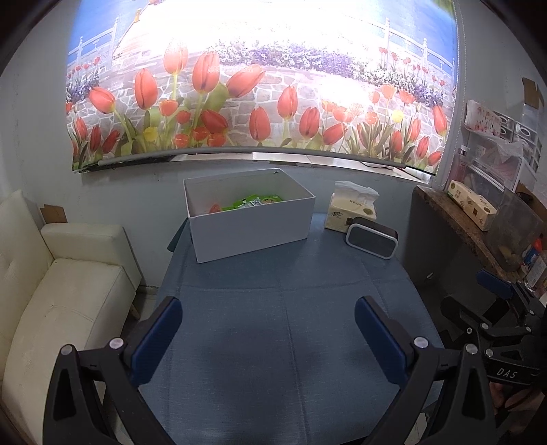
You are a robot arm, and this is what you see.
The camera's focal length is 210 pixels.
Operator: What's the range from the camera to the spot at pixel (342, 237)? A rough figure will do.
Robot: The picture puts the spot at pixel (342, 237) at a depth of 56 centimetres.
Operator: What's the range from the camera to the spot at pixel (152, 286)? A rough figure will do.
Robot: The picture puts the spot at pixel (152, 286) at a depth of 100 centimetres.
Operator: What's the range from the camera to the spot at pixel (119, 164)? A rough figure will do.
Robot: The picture puts the spot at pixel (119, 164) at a depth of 57 centimetres.
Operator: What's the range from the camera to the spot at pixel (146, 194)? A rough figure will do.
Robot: The picture puts the spot at pixel (146, 194) at a depth of 68 centimetres.
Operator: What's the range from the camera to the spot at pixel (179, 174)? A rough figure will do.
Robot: The picture puts the spot at pixel (179, 174) at a depth of 65 centimetres.
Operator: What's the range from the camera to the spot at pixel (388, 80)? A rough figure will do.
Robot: The picture puts the spot at pixel (388, 80) at a depth of 45 centimetres.
